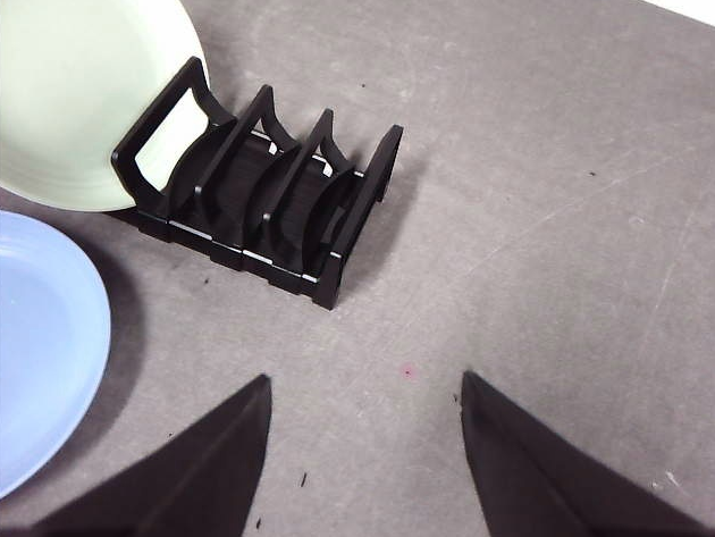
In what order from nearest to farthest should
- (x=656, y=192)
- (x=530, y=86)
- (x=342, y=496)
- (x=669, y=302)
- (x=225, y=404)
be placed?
(x=225, y=404)
(x=342, y=496)
(x=669, y=302)
(x=656, y=192)
(x=530, y=86)

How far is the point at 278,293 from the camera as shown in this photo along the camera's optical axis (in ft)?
1.229

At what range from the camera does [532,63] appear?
520 millimetres

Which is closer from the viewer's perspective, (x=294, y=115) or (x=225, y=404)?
(x=225, y=404)

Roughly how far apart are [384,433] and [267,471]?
0.078 metres

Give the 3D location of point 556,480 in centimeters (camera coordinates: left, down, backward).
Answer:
(-2.9, 3.1, -7.5)

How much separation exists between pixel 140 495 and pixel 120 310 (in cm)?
31.1

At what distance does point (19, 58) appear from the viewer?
333 mm

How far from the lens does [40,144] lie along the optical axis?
338mm

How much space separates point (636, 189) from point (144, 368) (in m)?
0.431

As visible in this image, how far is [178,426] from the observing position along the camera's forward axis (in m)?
0.326

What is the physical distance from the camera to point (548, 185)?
1.475 feet

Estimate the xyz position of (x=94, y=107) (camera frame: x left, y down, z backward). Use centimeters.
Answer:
(18.4, -11.3, -36.3)

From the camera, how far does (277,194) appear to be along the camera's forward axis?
0.320m

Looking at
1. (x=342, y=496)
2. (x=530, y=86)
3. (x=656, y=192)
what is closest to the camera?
(x=342, y=496)

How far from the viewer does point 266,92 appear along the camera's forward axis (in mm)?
364

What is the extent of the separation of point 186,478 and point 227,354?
28.1cm

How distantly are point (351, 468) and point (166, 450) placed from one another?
0.852 feet

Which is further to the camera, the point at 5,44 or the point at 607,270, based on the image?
the point at 607,270

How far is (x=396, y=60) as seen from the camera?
1.638 ft

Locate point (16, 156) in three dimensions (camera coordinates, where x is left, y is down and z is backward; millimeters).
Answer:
(212, -70, -323)

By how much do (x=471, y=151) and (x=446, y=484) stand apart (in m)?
0.279

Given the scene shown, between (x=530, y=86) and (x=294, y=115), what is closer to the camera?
(x=294, y=115)
